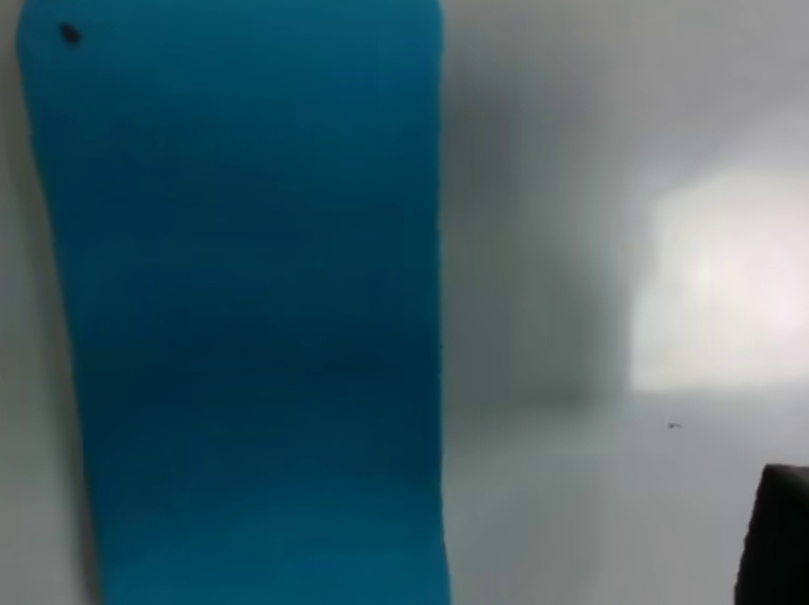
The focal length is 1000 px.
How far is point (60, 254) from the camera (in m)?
0.125
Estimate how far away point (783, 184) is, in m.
0.128
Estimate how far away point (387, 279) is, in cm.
12.6
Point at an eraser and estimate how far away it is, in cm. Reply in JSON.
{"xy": [247, 337], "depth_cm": 12.9}
